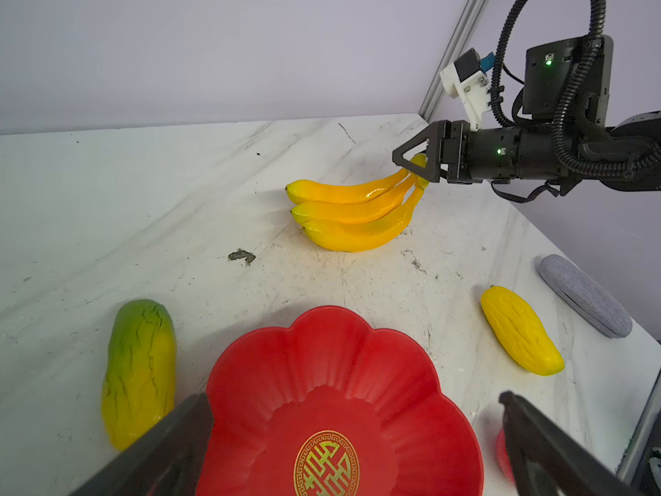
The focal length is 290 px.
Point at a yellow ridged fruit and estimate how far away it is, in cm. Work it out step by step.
Location: (527, 343)
Edge pixels: (501, 343), (540, 320)
Size in pixels = √((540 - 501)² + (343 - 320)²) = 45 px
Actual size ≈ 5.6 cm
Depth = focal length × actual size / size in pixels = 290 × 5.6 / 45 = 36.1 cm
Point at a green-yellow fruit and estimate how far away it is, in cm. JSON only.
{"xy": [137, 392], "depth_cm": 22.1}
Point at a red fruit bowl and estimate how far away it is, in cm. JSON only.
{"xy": [340, 430], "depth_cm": 28.3}
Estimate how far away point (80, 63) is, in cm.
38.8
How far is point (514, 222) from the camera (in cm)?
61.4
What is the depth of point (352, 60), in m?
0.610
